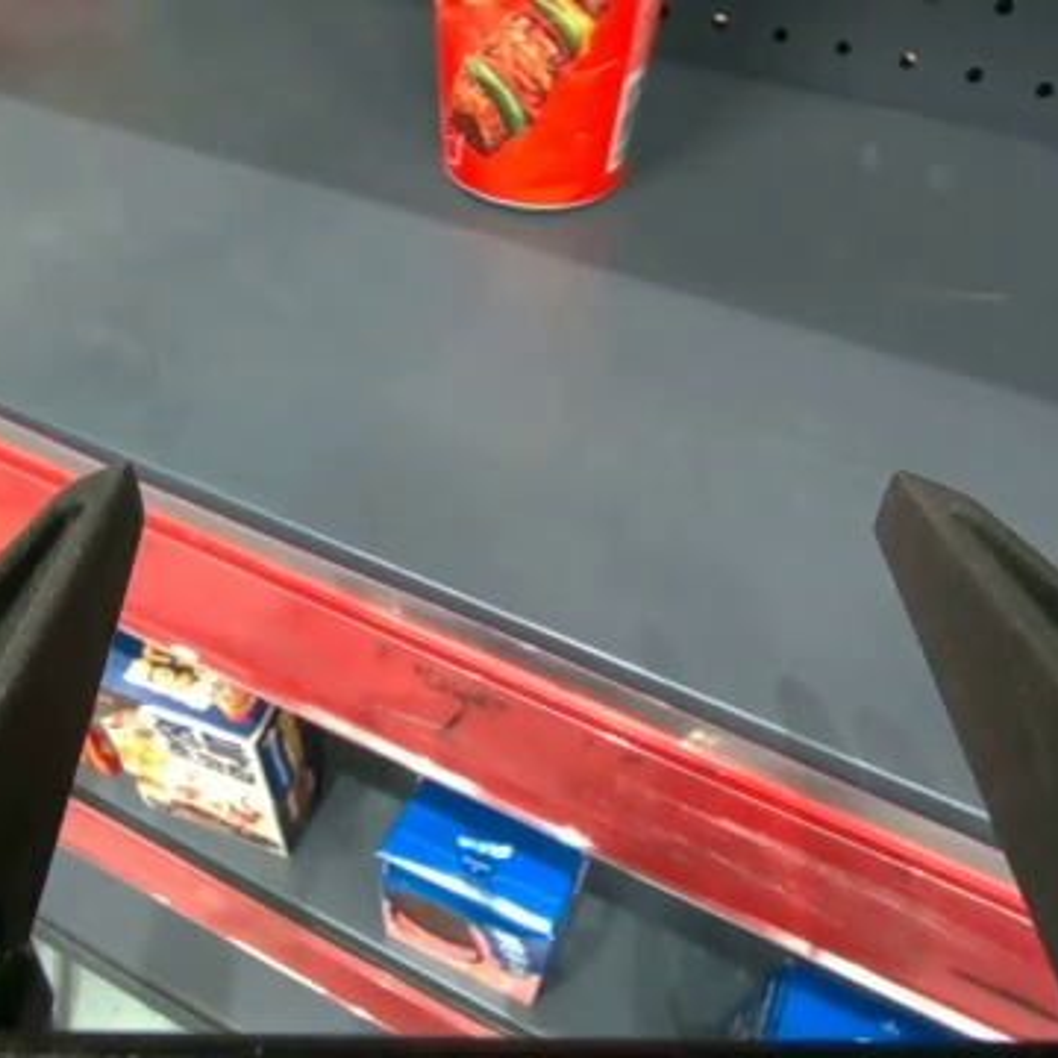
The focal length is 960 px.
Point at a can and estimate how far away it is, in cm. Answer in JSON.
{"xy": [542, 57], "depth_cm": 28.9}
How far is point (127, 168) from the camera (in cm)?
34.7
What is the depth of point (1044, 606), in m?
0.10
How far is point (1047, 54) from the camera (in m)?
0.34
